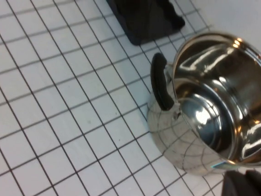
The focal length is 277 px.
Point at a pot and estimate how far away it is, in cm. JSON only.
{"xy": [216, 105], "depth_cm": 51.8}
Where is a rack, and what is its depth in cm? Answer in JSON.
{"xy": [147, 20], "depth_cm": 57.0}
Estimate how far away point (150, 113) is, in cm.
47.5
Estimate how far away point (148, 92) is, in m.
0.520
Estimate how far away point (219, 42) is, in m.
0.459
